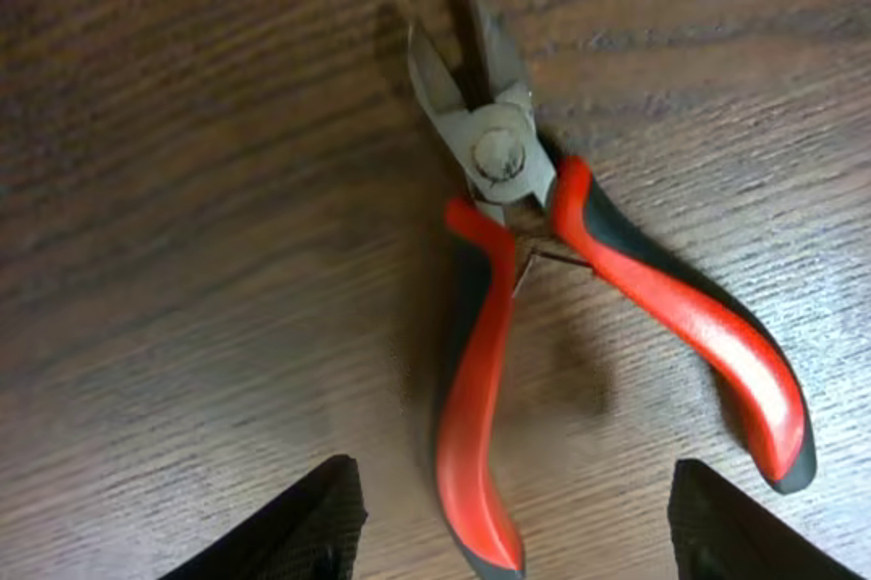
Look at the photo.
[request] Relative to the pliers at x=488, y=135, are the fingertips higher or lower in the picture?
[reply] In the picture, the fingertips appear lower than the pliers at x=488, y=135.
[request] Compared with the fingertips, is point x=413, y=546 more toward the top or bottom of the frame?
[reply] Point x=413, y=546 is closer to the bottom edge than the fingertips.
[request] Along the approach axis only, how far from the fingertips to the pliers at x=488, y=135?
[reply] Looking down the gripper's axis, the fingertips are behind the pliers at x=488, y=135 by 1.2 cm.
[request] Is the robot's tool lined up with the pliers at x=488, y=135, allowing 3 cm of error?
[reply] no
